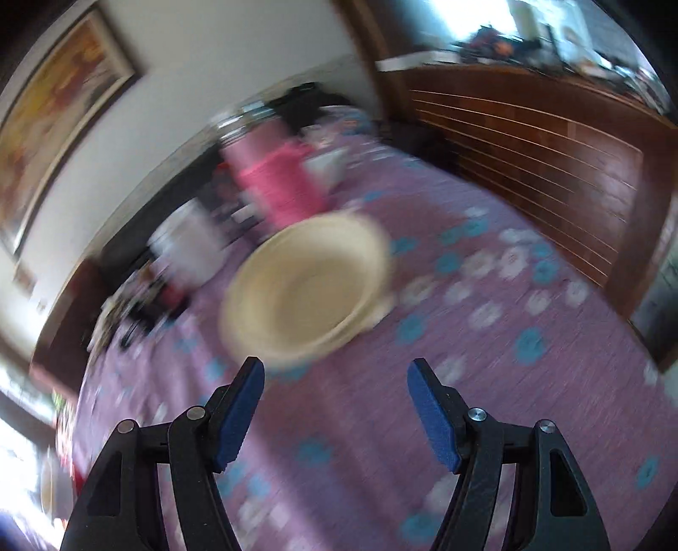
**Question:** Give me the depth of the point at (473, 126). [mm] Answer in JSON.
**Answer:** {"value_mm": 662}

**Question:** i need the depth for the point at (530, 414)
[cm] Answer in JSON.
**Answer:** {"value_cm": 11.2}

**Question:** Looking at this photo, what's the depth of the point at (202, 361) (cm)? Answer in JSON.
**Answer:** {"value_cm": 25.7}

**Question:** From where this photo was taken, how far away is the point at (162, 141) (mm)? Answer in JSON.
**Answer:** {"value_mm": 1115}

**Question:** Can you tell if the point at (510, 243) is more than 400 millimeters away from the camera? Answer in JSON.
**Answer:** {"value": false}

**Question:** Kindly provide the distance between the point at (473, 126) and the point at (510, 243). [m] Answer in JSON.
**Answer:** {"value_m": 0.786}

